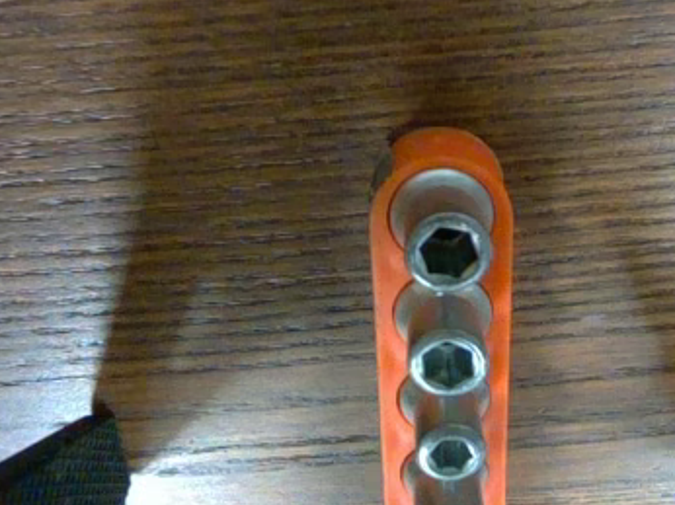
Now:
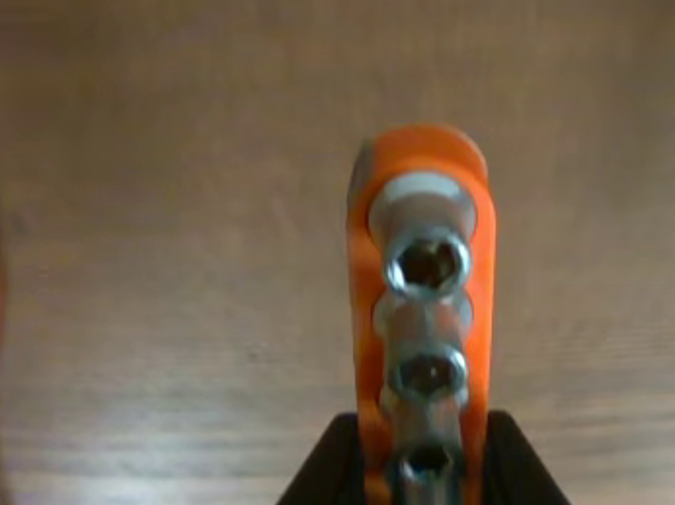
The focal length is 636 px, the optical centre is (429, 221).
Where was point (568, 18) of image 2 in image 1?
out of view
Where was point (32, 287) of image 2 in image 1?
out of view
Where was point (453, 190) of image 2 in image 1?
moved
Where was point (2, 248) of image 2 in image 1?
out of view
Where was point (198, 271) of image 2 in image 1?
out of view
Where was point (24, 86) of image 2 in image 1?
out of view
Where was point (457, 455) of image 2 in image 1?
on the gripper
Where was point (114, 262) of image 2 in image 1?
out of view
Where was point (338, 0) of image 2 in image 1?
out of view
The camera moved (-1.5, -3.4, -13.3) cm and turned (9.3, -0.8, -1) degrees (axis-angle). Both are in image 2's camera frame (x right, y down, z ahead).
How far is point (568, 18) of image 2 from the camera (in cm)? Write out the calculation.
In image 1: out of view, so can't triangulate
Depth by eye ≈ 18.9 cm
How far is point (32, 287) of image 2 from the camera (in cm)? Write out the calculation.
In image 1: out of view, so can't triangulate
Depth by eye ≈ 21.0 cm
